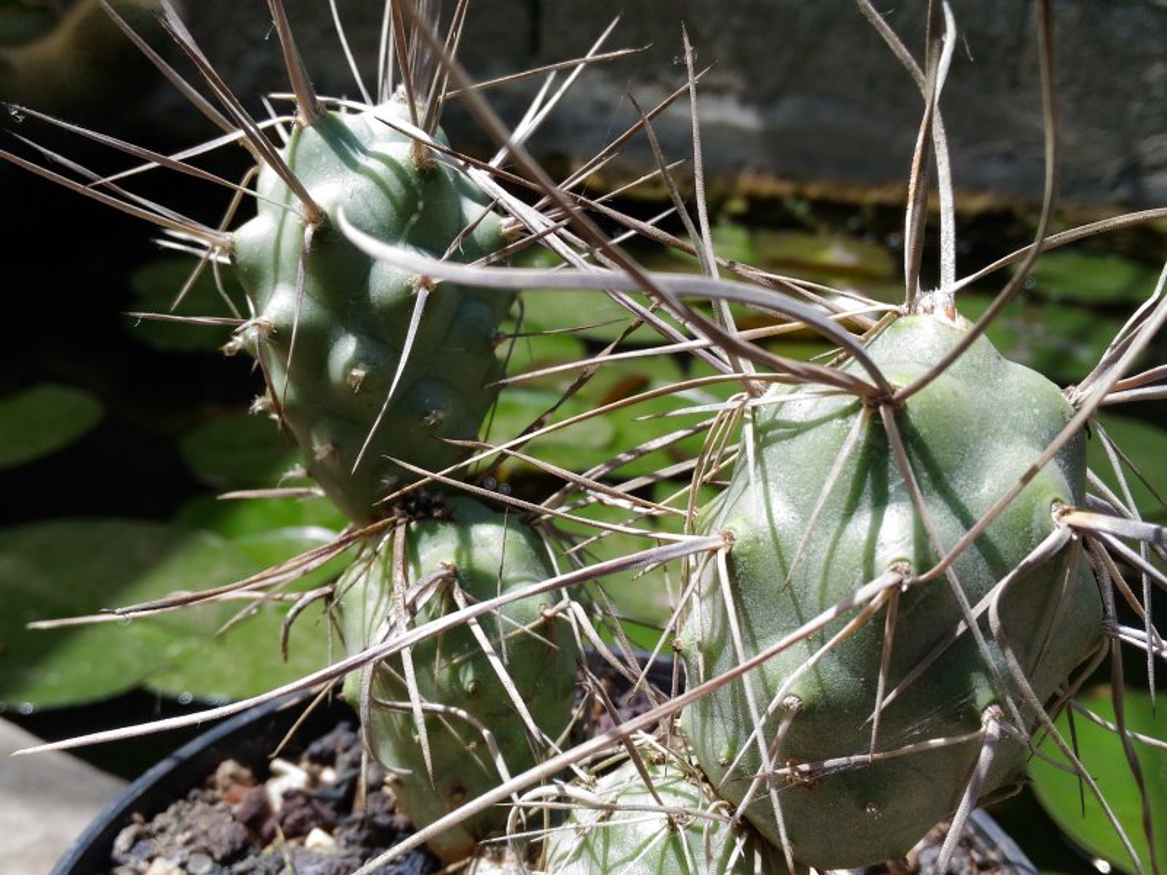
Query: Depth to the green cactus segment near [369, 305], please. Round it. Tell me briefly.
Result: About 9 inches from the camera.
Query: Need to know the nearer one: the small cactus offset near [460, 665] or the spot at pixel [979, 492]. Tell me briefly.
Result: Should be the spot at pixel [979, 492].
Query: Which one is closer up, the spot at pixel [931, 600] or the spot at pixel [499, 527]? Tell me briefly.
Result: That would be the spot at pixel [931, 600].
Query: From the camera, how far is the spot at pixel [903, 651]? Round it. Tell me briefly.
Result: Estimated at 7 inches.
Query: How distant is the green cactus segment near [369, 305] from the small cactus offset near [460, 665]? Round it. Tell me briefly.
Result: Around 2 inches, point to point.
